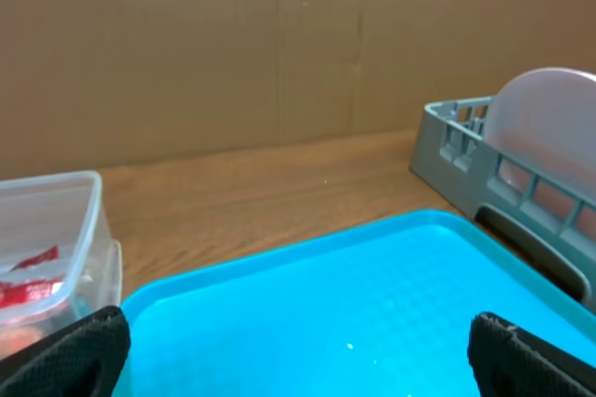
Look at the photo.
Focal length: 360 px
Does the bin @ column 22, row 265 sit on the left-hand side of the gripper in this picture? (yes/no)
Yes
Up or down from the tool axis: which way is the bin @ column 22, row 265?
Down
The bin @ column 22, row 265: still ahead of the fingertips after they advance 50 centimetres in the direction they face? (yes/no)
No
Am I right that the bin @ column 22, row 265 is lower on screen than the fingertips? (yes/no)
No
